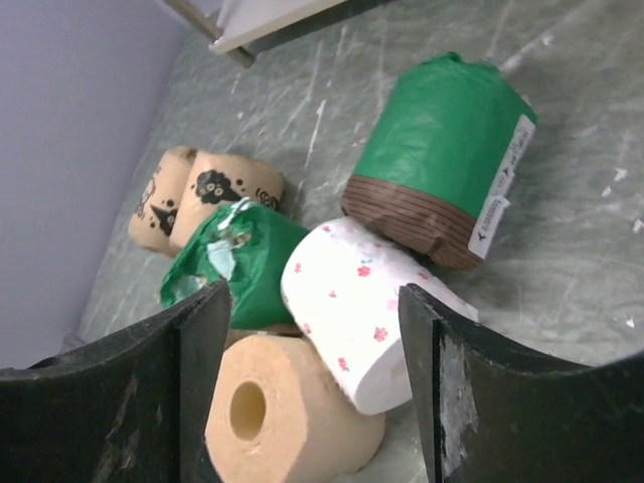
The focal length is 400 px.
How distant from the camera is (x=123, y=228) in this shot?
0.776m

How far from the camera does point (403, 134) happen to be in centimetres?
28.8

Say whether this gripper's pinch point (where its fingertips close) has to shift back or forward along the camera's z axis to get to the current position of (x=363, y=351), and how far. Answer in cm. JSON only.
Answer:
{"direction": "forward", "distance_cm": 10.2}

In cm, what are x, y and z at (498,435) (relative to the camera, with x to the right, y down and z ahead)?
(2.8, 3.3, 6.5)

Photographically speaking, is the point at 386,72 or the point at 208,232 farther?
the point at 386,72

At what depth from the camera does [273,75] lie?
0.608 metres

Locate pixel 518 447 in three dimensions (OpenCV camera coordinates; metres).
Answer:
(0.030, 0.033, 0.062)

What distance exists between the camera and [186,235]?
1.398ft

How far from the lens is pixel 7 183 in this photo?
0.689 meters

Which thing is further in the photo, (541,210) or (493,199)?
(541,210)

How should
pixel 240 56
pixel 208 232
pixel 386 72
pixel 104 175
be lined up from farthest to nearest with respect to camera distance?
1. pixel 104 175
2. pixel 240 56
3. pixel 386 72
4. pixel 208 232

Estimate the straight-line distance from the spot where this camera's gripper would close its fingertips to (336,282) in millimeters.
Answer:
134

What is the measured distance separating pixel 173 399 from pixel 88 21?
92.2cm

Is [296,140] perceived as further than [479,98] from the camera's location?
Yes

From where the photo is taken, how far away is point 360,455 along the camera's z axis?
31.4 cm

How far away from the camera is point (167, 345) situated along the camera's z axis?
0.090 meters

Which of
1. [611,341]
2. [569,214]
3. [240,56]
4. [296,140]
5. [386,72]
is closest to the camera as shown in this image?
[611,341]

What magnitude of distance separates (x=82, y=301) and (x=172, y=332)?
0.839 metres

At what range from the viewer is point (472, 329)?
0.094m

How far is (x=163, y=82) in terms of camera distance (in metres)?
0.880

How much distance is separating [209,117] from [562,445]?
727mm

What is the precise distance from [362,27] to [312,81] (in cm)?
9.4

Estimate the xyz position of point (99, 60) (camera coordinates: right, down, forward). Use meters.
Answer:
(-0.460, -0.355, 0.781)

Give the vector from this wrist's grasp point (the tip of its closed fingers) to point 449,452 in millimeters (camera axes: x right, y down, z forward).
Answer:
(30, 32, -60)

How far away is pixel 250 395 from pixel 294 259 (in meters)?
0.112

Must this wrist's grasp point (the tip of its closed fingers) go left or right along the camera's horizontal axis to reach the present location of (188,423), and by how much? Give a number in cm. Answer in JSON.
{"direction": "left", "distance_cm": 3.4}

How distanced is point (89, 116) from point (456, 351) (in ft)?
2.935
